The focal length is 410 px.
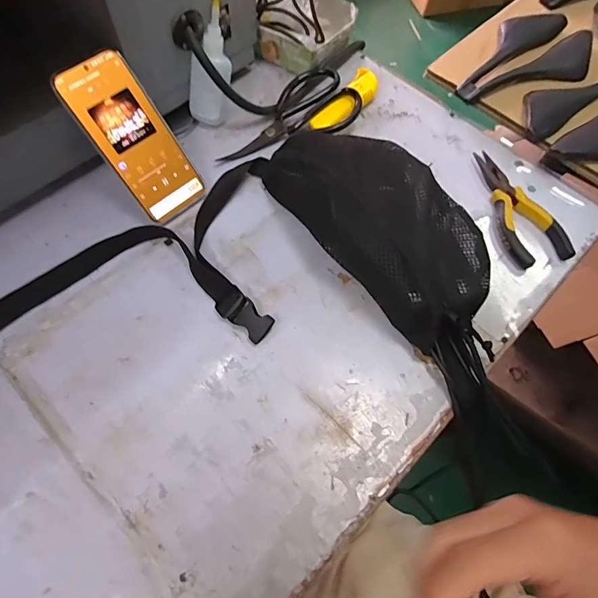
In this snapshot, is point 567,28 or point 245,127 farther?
point 567,28

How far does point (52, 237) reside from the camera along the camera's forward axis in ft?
1.410

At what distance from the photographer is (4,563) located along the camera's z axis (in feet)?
0.982

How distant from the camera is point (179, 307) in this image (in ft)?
1.320

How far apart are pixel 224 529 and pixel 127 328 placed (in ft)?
0.658

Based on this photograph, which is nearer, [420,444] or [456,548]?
[456,548]

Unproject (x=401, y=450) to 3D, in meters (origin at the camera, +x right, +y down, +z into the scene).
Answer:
(0.088, 0.132, 0.353)

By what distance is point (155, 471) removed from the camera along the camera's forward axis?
0.336 m

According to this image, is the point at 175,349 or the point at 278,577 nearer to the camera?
the point at 278,577

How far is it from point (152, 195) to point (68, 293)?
0.133 meters

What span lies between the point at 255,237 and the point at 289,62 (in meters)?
0.271

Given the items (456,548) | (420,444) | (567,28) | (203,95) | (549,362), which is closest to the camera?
(456,548)

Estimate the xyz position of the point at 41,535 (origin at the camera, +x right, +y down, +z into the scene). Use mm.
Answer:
(-206, 189, 310)

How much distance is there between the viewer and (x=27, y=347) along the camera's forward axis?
37.2 cm

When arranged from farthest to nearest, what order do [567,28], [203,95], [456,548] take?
1. [567,28]
2. [203,95]
3. [456,548]

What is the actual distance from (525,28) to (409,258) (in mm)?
473

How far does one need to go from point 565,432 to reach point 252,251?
1.051m

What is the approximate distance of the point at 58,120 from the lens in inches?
16.78

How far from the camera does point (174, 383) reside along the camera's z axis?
14.59 inches

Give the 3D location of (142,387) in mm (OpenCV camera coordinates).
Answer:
(-146, 83, 367)

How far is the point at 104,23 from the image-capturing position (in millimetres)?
391

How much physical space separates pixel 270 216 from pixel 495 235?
24.9 centimetres

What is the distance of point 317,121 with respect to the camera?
50.7 cm
